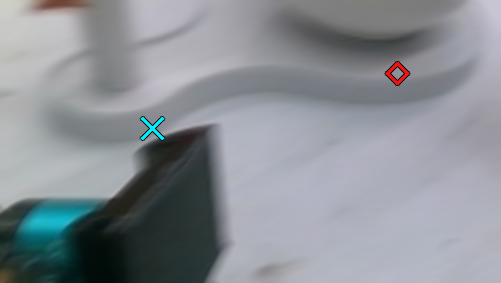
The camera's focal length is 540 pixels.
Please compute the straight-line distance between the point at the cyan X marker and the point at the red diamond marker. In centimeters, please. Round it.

12

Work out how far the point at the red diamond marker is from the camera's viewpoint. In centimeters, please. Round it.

27

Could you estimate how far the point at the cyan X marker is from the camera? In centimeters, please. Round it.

25

